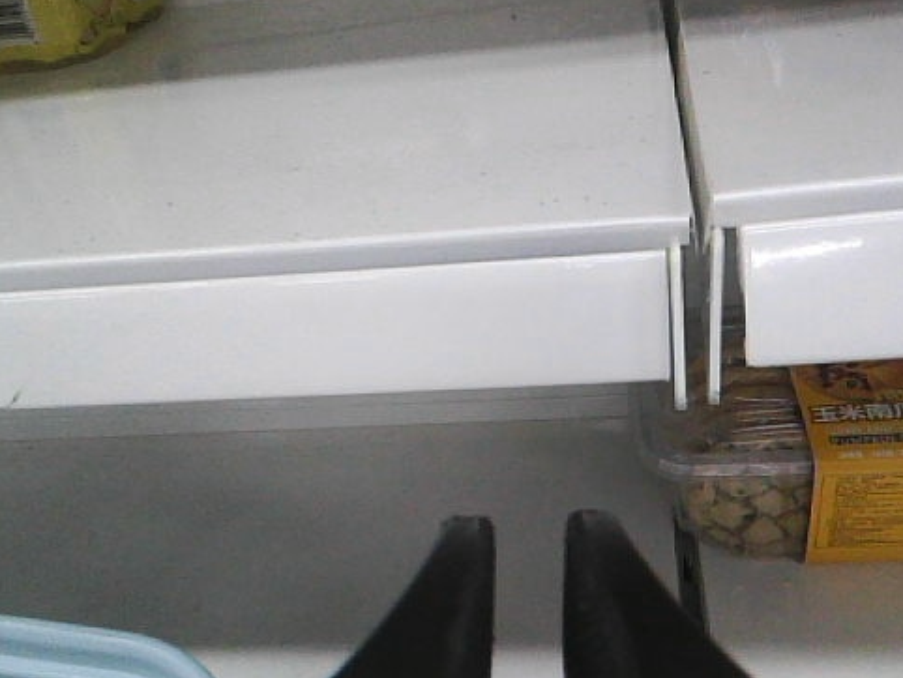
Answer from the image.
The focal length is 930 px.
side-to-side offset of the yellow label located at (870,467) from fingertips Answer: Right 6.6 inches
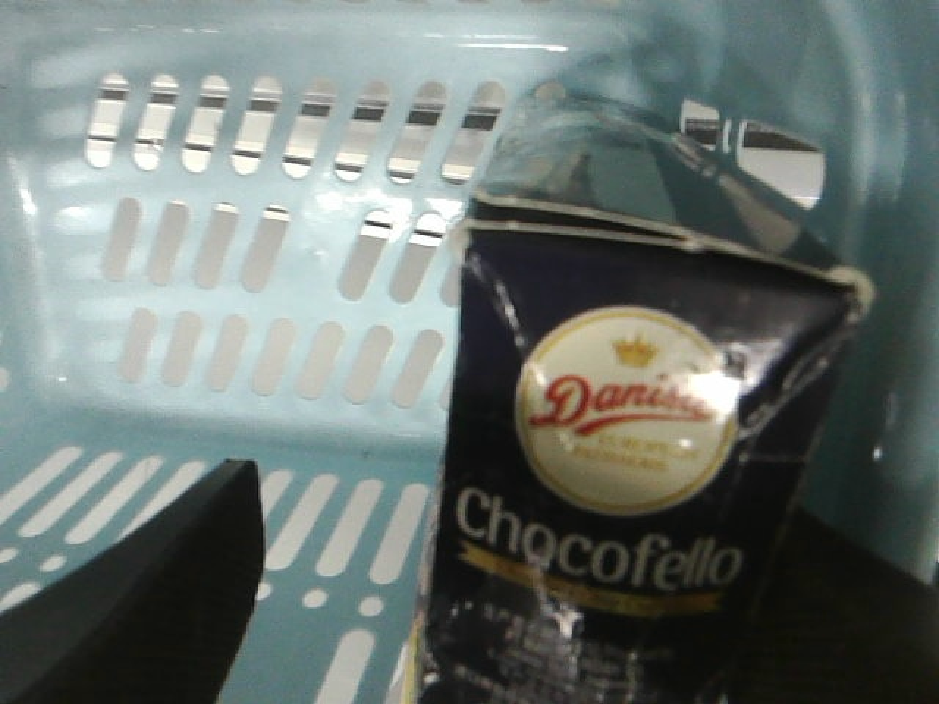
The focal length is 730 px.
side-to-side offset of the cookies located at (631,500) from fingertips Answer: Right 0.6 inches
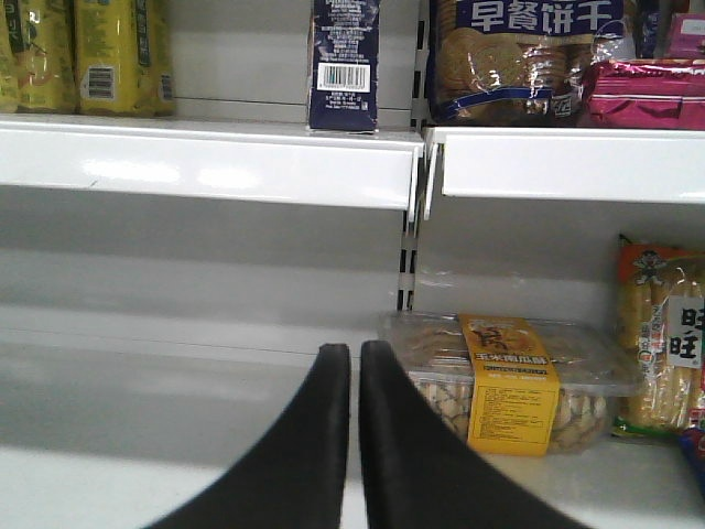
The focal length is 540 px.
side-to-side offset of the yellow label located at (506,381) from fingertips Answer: Right 5.3 inches
